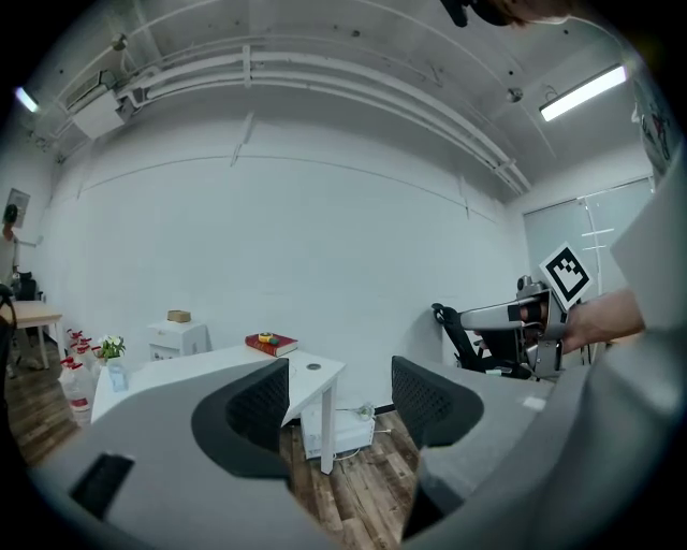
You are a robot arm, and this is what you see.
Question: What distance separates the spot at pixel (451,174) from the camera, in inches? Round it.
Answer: 67 inches

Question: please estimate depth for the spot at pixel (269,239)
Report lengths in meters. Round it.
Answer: 1.10 meters

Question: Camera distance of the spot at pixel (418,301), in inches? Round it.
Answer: 55 inches

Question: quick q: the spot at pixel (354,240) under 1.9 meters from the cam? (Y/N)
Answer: Y

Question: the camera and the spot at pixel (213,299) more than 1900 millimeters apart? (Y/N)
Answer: N

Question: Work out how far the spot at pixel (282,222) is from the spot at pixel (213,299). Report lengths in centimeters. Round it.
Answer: 75 centimeters

